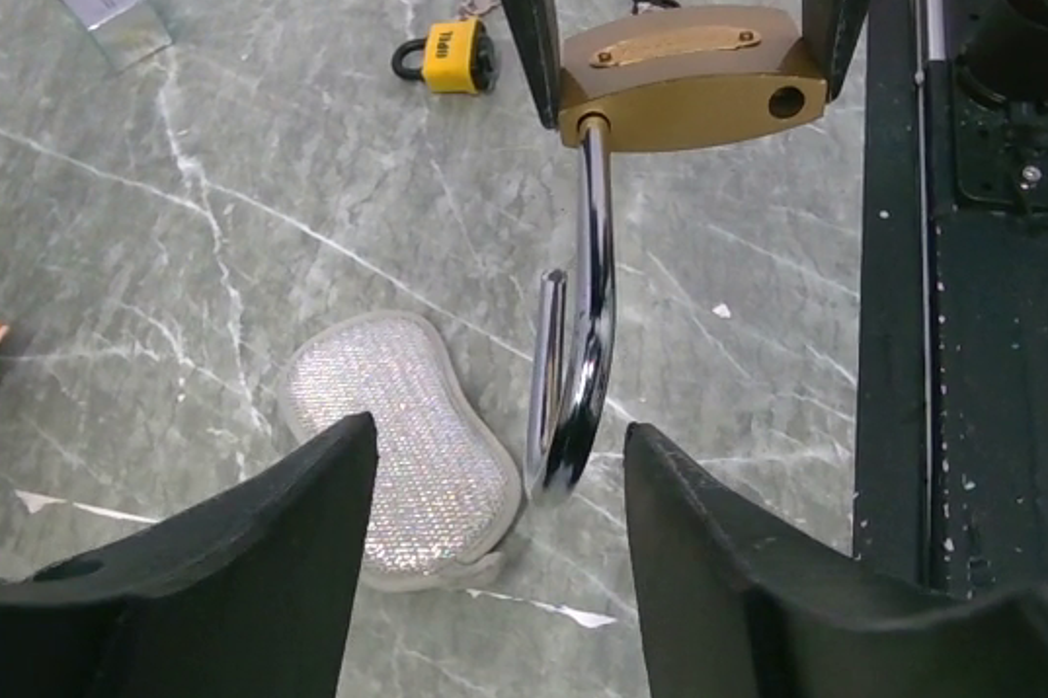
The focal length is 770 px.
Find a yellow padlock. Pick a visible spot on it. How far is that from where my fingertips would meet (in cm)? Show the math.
Where the fingertips would meet: pixel (499, 439), depth ≈ 14.9 cm
Yellow padlock: pixel (461, 65), depth ≈ 49.2 cm
Forward = object depth − fingertip depth = 49.2 − 14.9 = 34.3 cm
Right of the fingertips ≈ -3.8 cm
Down from the fingertips ≈ -20.0 cm
Distance = √(forward² + right² + down²) = √(34.3² + (-3.8)² + (-20.0)²) = 39.9 cm
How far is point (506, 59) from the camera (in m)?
0.53
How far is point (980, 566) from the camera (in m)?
0.34
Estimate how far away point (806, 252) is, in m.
0.43
